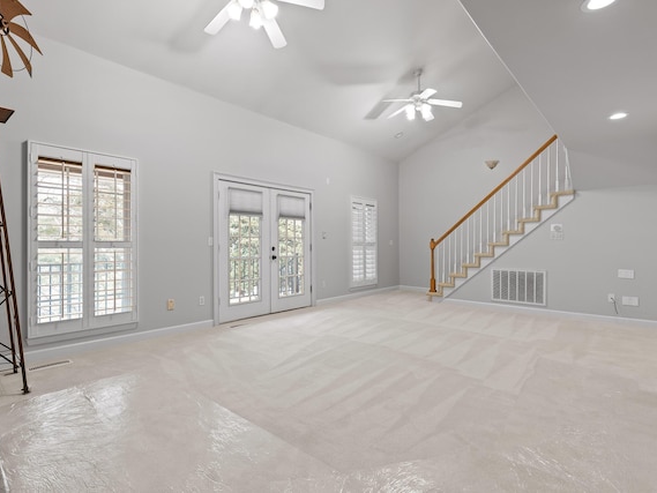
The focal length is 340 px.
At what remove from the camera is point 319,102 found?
5409 millimetres

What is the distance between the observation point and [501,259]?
19.5 feet

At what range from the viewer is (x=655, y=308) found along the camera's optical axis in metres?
4.72

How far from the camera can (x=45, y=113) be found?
338 centimetres

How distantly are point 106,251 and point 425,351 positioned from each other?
365cm

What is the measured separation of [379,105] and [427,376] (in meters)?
4.64

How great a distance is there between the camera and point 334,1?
148 inches

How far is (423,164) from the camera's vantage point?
7925 mm

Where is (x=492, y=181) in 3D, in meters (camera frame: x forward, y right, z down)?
(6.99, 3.34, -1.32)

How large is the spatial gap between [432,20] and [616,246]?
4108 mm

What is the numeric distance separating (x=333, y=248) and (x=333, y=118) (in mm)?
2368

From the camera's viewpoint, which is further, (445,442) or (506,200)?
(506,200)

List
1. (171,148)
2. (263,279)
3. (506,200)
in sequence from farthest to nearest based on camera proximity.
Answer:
(506,200) → (263,279) → (171,148)

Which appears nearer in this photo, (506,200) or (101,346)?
(101,346)

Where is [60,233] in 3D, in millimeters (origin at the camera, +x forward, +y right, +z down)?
(3456, -2737, -130)

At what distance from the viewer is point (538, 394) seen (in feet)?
8.48

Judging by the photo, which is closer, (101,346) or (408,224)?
(101,346)

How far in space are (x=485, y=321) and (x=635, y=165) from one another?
2.81 meters

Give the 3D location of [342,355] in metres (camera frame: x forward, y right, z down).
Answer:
(3.48, 0.14, 1.10)

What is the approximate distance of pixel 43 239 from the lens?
3.35 m

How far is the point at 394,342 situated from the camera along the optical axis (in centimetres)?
394

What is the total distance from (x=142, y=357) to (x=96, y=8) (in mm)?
3402

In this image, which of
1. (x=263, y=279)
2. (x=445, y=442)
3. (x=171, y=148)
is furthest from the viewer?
(x=263, y=279)
